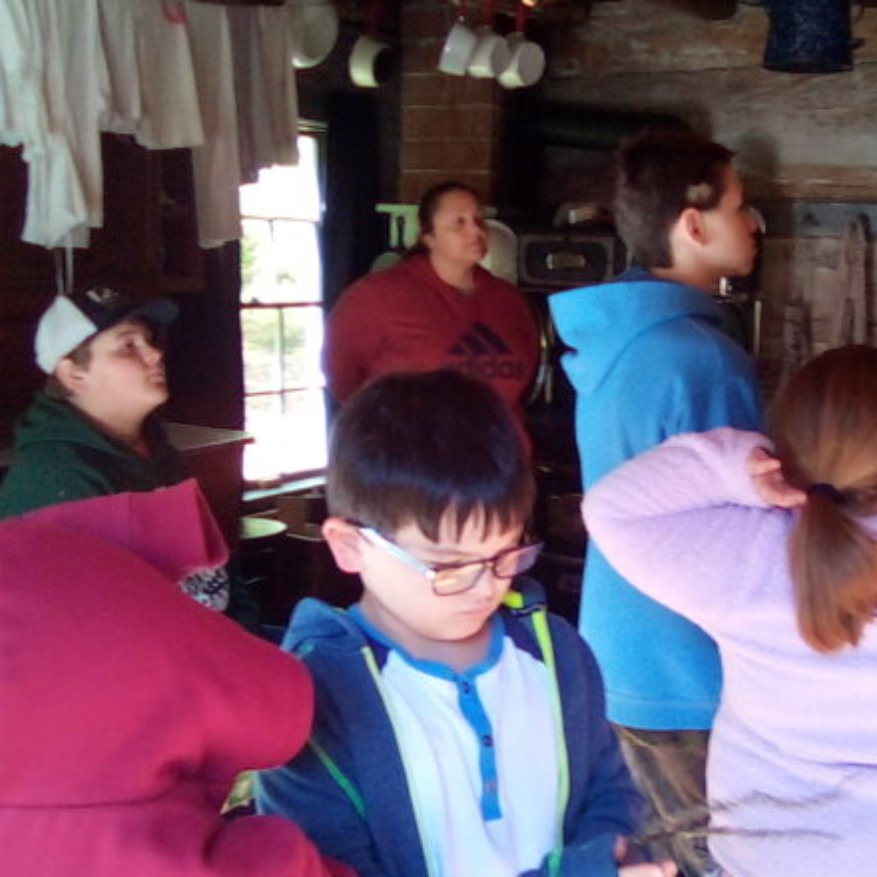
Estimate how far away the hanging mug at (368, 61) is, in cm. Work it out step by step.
Edges: (367, 34), (367, 89)
Physical size ≈ 18.6 cm
Size in pixels = 89 − 34 = 55 px
Focal length ≈ 1250 px
Distance from the camera = focal length × physical size ÷ size in pixels = 1250 × 18.6 ÷ 55 = 422.7 cm
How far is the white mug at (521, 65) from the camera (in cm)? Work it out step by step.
Edges: (521, 36), (521, 88)
Physical size ≈ 17.5 cm
Size in pixels = 88 − 36 = 52 px
Distance from the camera = focal length × physical size ÷ size in pixels = 1250 × 17.5 ÷ 52 = 420.7 cm
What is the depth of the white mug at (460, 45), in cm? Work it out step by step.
Edges: (466, 23), (449, 75)
Physical size ≈ 17.3 cm
Size in pixels = √((466 − 449)² + (75 − 23)²) = 55 px
Distance from the camera = focal length × physical size ÷ size in pixels = 1250 × 17.3 ÷ 55 = 393.2 cm
